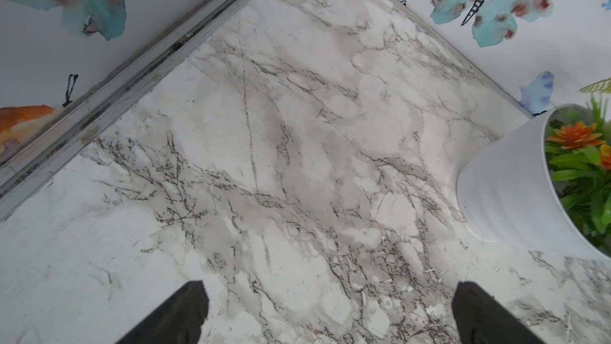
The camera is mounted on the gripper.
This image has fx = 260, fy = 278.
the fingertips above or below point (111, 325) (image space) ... Above.
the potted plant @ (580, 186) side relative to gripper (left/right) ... Right.
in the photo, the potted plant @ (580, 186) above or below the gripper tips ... Above.
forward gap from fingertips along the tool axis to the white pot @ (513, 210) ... 12.2 cm.
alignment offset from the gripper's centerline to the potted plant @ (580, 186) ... 20.1 cm right / 3.2 cm down.
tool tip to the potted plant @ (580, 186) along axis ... 10.8 cm.
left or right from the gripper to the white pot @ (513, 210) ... Right.
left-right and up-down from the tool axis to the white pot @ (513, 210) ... 16.7 cm right / 6.7 cm down.
